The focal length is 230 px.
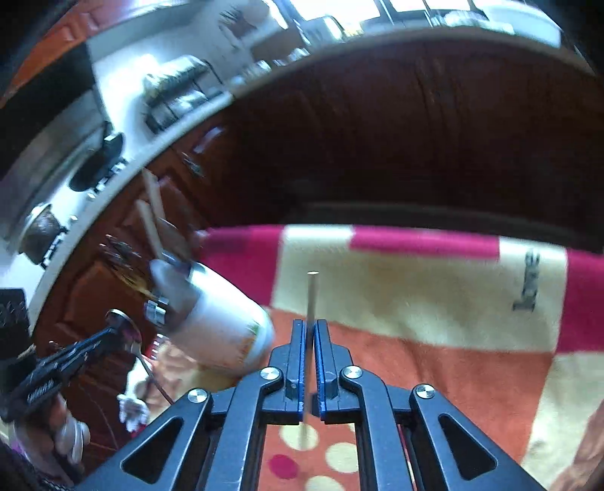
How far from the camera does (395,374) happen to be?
19.3cm

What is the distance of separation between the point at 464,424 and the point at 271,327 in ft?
0.844

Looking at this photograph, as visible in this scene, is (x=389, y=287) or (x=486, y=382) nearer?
(x=486, y=382)

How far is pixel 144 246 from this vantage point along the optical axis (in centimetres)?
66.9

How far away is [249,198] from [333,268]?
89.0cm

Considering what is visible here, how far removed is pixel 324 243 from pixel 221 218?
782 mm

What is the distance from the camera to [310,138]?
2.856ft

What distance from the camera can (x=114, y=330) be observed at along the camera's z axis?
147 mm

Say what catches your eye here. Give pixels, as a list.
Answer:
- single chopstick [312,298]

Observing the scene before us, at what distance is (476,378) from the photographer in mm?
149

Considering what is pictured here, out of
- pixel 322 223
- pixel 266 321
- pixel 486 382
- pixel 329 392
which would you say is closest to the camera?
pixel 329 392

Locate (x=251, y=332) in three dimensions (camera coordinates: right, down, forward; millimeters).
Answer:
(-60, 72, 250)

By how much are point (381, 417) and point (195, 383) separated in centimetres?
31.0

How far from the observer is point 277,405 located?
0.228ft

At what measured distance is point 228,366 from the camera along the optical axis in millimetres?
244

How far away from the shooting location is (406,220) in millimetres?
928

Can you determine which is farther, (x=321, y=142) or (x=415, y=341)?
(x=321, y=142)

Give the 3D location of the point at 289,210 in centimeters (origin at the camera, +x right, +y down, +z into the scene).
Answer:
(-8.7, -33.0, 129.5)
